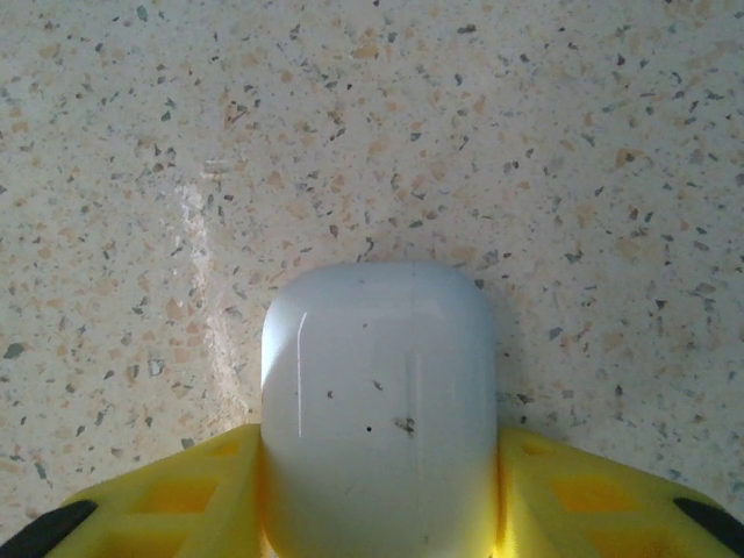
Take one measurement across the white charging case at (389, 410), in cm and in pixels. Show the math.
Real size ≈ 4.3 cm
Edge pixels: (263, 410), (495, 410)
Size in the image = 495 − 263 = 232 px
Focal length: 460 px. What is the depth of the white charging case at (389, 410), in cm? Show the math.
Depth = focal length × real size / size in the image = 460 × 4.3 / 232 = 8.5 cm
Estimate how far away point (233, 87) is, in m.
0.111
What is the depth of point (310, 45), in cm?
11.0
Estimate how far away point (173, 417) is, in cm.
10.2
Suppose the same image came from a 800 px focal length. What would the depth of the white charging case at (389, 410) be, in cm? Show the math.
Depth = focal length × real size / size in the image = 800 × 4.3 / 232 = 14.8 cm
